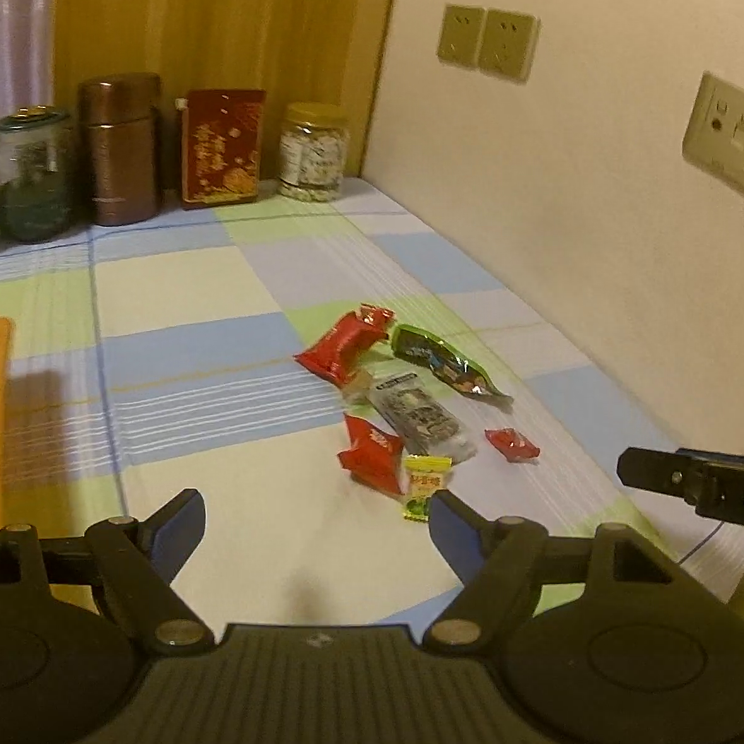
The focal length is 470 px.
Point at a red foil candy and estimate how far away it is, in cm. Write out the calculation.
Pixel: (374, 455)
Endpoints: (362, 481), (383, 432)
Apparent span = √((383 − 362)² + (481 − 432)²) = 53 px
Physical span ≈ 3.5 cm
Depth = focal length × physical span ÷ apparent span = 470 × 3.5 ÷ 53 = 31.0 cm
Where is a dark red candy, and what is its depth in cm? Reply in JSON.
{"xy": [514, 446], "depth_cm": 33.3}
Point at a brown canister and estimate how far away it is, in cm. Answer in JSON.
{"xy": [118, 113], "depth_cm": 46.8}
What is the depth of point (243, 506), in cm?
28.7
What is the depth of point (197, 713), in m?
0.044
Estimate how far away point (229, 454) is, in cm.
31.6
